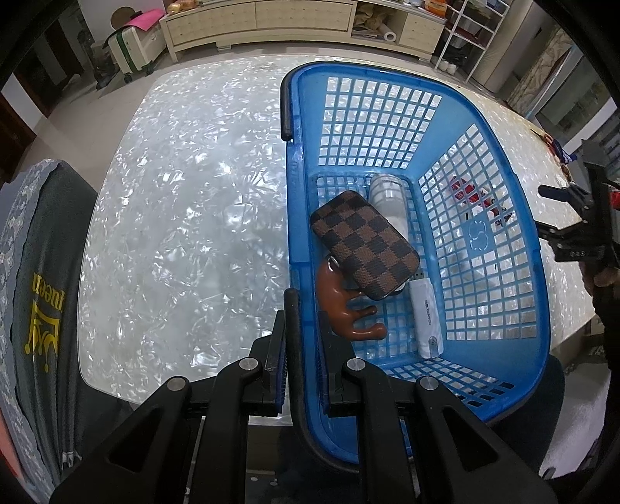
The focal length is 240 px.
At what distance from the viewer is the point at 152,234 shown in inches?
9.67

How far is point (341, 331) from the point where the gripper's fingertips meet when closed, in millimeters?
100

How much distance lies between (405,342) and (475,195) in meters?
0.166

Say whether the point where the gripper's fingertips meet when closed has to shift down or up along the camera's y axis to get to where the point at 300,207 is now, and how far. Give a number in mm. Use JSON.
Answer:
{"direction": "up", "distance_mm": 59}

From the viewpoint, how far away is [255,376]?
0.073 metres

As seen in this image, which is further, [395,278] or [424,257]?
[424,257]

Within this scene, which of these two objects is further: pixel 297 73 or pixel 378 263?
pixel 378 263

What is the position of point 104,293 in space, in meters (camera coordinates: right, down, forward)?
(-0.258, 0.048, 0.222)

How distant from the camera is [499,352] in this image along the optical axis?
5.61 inches

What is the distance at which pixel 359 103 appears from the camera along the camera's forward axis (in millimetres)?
188

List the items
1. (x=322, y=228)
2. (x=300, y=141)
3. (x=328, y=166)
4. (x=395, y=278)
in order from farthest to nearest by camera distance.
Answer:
(x=328, y=166) → (x=322, y=228) → (x=395, y=278) → (x=300, y=141)

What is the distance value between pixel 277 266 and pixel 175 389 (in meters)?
0.186

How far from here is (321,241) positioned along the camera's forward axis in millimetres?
229

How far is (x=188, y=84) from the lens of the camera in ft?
1.066

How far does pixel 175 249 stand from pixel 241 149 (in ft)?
0.500

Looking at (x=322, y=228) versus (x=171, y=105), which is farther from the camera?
(x=171, y=105)

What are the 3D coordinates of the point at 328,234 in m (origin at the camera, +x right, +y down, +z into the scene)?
(0.022, -0.021, 0.225)

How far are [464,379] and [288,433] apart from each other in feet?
0.586

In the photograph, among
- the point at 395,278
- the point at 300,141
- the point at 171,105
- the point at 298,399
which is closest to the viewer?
the point at 298,399

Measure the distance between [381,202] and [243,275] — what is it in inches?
6.57

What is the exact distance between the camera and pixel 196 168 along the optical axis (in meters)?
0.271

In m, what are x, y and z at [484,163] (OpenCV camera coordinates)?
(0.166, -0.086, 0.160)

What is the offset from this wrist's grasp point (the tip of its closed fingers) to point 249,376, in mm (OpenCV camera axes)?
(-19, 6, -59)

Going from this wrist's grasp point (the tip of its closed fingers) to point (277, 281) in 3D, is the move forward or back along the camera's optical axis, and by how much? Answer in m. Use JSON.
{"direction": "forward", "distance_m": 0.109}

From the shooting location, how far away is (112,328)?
212 mm

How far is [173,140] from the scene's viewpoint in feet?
0.932

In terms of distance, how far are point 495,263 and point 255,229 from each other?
243 millimetres
